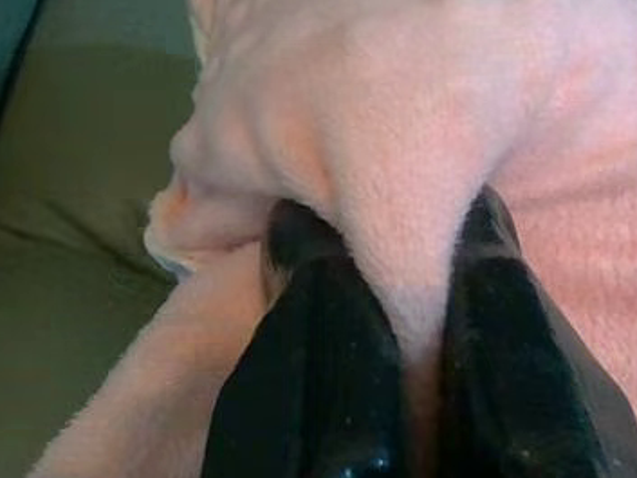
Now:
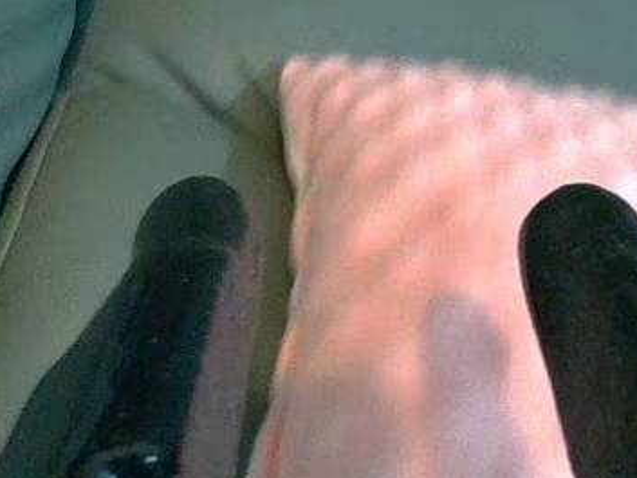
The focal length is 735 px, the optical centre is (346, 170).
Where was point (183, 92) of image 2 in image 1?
[80, 246]
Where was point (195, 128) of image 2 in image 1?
[93, 282]
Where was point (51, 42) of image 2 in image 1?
out of view
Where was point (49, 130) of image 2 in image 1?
out of view
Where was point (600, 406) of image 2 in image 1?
on the gripper
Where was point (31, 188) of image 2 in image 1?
out of view
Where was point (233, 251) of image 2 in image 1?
on the gripper
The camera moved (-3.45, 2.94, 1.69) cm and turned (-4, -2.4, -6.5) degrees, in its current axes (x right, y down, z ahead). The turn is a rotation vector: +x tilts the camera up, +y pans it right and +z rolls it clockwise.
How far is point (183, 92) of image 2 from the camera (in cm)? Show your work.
Match in image 1: (80, 246)
Lens distortion: small
With the camera's turn undone = (80, 246) rotated by (4, 2.4, 6.5) degrees = (111, 166)
Shift in y = 166 - 92 = 74 px
Pixels from centre = 166 - 170 = -4 px
Depth = (focal length * move down - pixels from centre * move ahead) / shift = (735 * 2.94 - (-4) * 1.69) / 74 = (2160.9 - (-6.76)) / 74 = 2167.66 / 74 = 29.3 cm
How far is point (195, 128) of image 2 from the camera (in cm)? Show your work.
Match in image 1: (93, 282)
Lens distortion: small
With the camera's turn undone = (93, 282) rotated by (4, 2.4, 6.5) degrees = (121, 202)
Shift in x = 121 - 195 = -74 px
Pixels from centre = 121 - 346 = -225 px
Depth = (focal length * move right - pixels from centre * move ahead) / shift = (735 * (-3.45) - (-225) * 1.69) / (-74) = (-2535.75 - (-380.25)) / (-74) = -2155.5 / (-74) = 29.1 cm
